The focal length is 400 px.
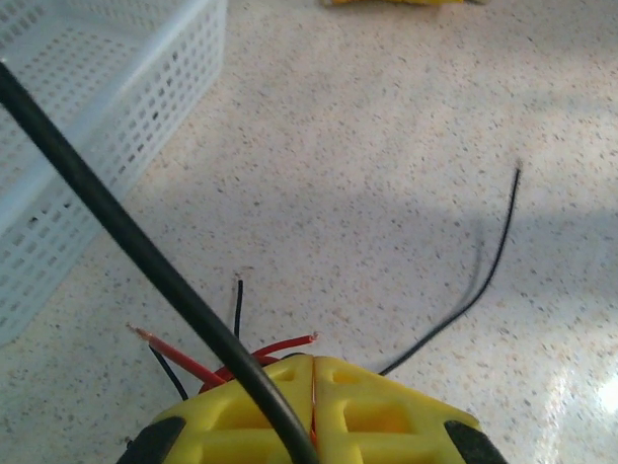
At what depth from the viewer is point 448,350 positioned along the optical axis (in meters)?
0.238

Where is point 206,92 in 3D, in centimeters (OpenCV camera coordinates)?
(-9.0, -12.2, 34.5)

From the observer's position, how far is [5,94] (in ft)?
0.159

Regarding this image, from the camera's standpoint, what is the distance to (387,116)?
0.323 m

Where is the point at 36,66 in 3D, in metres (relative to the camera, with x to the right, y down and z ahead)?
(-0.253, -0.154, 0.363)

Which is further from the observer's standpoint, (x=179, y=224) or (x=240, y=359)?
(x=179, y=224)

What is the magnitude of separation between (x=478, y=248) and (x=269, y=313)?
147mm

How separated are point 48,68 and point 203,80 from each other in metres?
0.165

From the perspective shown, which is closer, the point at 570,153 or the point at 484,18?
the point at 570,153

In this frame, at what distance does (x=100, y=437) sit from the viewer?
22.6 centimetres

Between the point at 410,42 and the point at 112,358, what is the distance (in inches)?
13.93

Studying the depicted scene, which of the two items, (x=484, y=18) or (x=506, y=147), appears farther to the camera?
(x=484, y=18)

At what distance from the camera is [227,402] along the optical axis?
6.9 centimetres

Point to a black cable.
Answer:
(137, 254)

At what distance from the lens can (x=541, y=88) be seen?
32.9 cm

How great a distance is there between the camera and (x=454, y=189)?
289 mm

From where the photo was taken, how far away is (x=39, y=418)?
232 millimetres

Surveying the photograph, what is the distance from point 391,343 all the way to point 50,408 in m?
0.210
